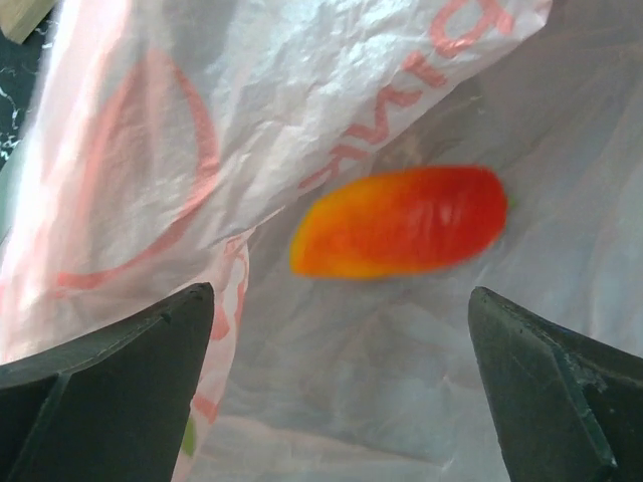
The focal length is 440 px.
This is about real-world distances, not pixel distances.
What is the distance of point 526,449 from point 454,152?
17.8 centimetres

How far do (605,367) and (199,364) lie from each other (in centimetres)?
11.3

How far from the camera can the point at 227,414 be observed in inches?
12.18

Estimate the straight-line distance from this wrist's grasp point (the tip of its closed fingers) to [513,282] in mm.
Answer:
130

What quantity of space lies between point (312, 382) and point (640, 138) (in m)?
0.232

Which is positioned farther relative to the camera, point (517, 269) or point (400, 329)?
point (400, 329)

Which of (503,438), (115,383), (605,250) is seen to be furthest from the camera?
(605,250)

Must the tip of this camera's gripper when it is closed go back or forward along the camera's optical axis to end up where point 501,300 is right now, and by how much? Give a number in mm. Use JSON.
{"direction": "back", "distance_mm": 24}

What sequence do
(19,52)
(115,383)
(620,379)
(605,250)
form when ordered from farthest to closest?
(19,52)
(605,250)
(115,383)
(620,379)

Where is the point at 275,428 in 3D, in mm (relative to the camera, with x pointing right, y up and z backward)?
(-30, -127, -294)

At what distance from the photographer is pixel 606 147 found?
214 mm

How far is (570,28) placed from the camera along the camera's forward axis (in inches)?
8.67

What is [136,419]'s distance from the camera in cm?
10.0

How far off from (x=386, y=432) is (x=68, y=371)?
22.4cm

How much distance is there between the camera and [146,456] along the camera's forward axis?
0.342 feet

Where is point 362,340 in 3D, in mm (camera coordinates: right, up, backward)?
(26, -62, -268)

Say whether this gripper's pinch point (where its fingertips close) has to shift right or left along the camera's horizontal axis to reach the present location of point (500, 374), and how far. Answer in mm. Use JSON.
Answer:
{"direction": "right", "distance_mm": 44}

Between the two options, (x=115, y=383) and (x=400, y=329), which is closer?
(x=115, y=383)

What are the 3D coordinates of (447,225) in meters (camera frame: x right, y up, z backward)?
(0.067, 0.008, -0.226)

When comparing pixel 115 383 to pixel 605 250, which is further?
pixel 605 250

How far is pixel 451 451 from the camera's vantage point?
9.70 inches

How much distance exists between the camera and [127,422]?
0.096 metres

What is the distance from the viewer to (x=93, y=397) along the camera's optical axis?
83 millimetres

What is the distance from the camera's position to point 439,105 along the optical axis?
248 millimetres

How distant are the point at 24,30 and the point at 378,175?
1.155ft

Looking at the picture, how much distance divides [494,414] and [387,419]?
0.494 ft

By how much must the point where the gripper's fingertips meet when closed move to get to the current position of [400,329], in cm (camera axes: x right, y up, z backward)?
(4.2, -3.4, -10.9)
